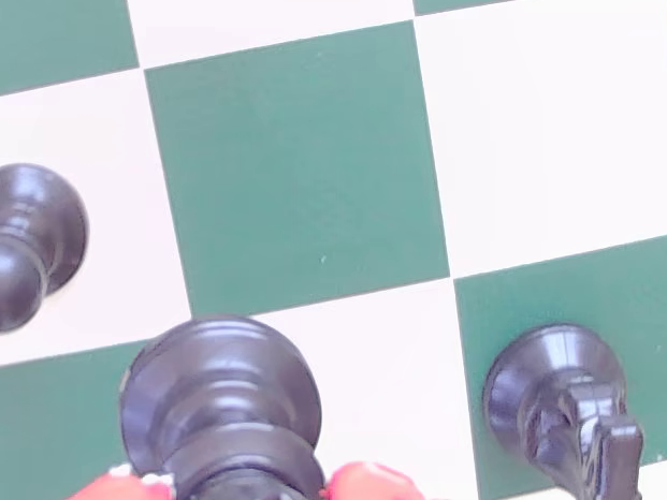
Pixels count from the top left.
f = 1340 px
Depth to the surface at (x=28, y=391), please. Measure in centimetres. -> Approximately 18 cm.
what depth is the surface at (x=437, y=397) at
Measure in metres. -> Roughly 0.19 m.
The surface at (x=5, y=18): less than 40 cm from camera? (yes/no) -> yes
